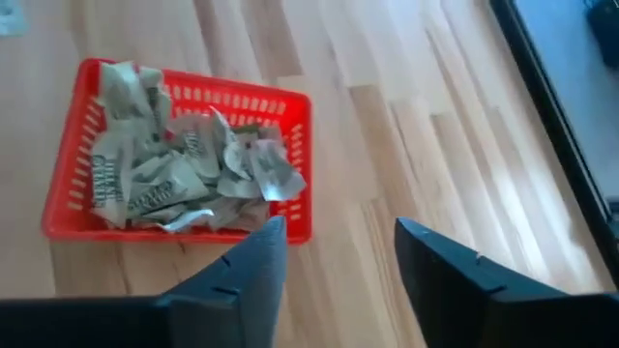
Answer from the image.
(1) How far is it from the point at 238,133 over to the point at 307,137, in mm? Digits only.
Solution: 56
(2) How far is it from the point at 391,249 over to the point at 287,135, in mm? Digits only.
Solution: 142
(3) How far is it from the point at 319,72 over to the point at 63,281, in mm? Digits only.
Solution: 268
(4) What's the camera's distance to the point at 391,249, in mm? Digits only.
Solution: 293
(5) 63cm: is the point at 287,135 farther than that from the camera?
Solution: No
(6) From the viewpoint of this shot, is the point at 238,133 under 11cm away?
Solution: No
